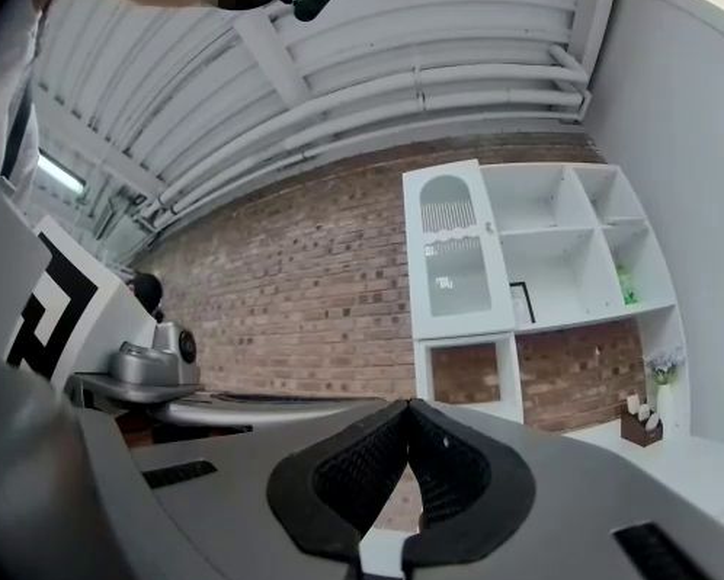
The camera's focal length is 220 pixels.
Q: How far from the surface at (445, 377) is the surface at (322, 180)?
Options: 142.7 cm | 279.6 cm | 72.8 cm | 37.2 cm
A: 142.7 cm
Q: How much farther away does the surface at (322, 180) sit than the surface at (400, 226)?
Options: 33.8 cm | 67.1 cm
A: 33.8 cm
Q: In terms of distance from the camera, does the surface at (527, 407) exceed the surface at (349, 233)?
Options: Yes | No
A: No
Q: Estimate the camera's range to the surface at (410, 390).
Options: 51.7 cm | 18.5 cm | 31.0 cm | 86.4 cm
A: 86.4 cm
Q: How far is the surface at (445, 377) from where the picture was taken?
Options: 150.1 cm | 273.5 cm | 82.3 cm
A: 82.3 cm
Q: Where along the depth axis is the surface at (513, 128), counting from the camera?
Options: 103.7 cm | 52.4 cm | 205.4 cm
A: 103.7 cm
